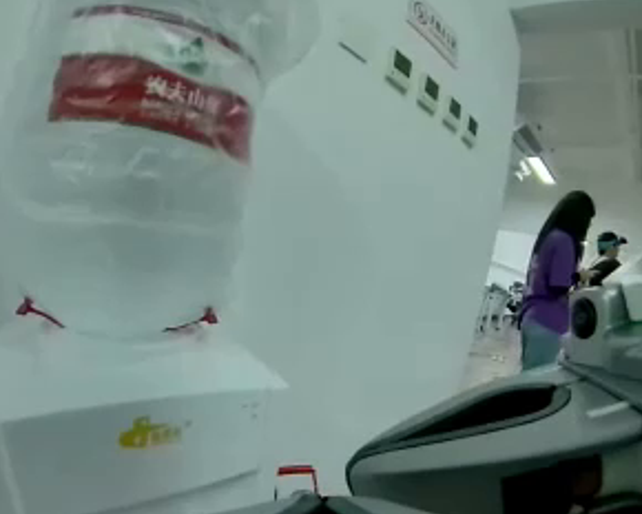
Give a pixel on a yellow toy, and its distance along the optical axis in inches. not in this picture
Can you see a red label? yep
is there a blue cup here nope
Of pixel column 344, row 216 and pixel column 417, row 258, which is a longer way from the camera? pixel column 417, row 258
